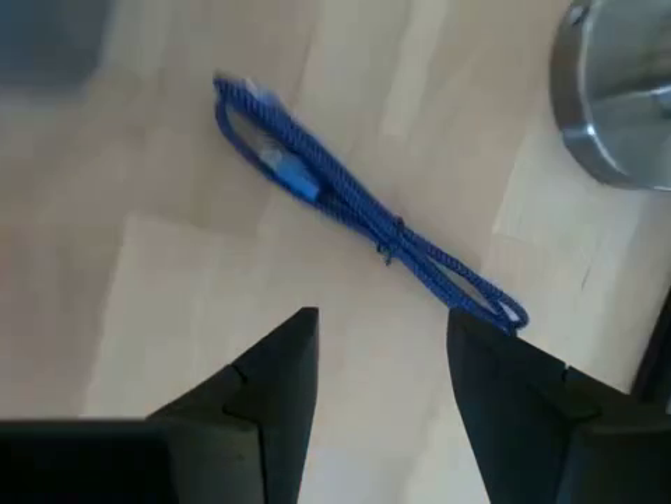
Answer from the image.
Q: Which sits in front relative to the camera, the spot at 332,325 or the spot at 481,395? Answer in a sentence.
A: Pretty sure it's the spot at 481,395.
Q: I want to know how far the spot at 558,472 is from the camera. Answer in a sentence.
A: It's 6.2 centimetres away.
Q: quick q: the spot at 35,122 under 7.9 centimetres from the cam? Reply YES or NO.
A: NO
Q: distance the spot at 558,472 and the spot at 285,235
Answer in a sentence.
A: I get 13.0 centimetres.
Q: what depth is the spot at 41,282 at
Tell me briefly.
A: Around 16.4 centimetres.
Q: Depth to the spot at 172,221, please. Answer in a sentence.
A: I'd say 16.8 centimetres.
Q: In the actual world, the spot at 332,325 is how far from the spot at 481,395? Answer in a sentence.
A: It's about 10.4 centimetres.
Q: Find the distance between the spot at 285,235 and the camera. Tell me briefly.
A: Close to 17.6 centimetres.
